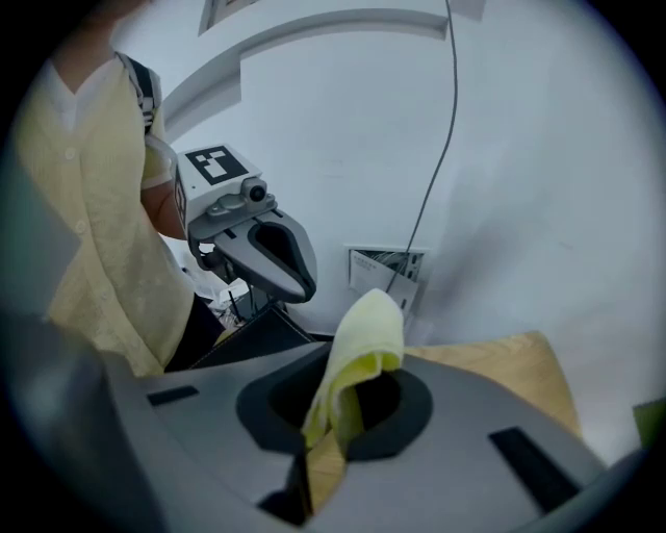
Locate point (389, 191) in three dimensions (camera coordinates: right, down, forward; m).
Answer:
(0.160, -0.236, 0.461)

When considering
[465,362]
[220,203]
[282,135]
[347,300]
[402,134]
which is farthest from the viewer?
[347,300]

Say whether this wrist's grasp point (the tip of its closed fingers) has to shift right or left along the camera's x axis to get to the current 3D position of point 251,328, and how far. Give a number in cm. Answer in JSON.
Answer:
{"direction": "left", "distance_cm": 8.9}

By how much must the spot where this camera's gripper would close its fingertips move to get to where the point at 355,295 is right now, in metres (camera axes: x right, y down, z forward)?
(0.083, 0.089, 0.621)

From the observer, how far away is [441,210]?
0.46 metres

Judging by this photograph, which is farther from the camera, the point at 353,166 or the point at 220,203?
the point at 353,166

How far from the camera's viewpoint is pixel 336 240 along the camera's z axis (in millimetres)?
592

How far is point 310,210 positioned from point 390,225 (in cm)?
28.8

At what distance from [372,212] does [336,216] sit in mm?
123

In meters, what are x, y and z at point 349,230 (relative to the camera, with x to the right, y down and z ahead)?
(0.036, -0.126, 0.561)

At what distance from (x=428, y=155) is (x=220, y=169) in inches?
20.37

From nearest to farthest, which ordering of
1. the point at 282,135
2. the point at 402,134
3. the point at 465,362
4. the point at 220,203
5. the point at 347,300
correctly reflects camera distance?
1. the point at 220,203
2. the point at 465,362
3. the point at 402,134
4. the point at 282,135
5. the point at 347,300

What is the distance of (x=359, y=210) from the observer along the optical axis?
0.51m

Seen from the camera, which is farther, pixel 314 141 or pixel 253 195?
pixel 314 141

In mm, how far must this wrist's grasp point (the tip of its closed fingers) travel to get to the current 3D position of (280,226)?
126

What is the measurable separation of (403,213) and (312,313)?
2.248 ft

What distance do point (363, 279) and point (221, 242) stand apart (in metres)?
0.54

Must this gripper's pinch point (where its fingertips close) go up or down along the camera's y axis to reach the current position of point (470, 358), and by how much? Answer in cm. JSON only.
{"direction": "down", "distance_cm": 8.2}

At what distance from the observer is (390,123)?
346 millimetres

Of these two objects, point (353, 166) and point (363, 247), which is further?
point (363, 247)

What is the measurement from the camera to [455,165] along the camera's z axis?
36.5 centimetres

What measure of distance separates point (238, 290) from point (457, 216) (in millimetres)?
1098

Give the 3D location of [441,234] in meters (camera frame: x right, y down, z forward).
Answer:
(0.362, -0.107, 0.493)

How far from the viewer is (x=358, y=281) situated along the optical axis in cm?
64.6

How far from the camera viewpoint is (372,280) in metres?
0.58

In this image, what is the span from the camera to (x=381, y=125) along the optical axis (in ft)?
1.16

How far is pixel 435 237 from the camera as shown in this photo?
1.668ft
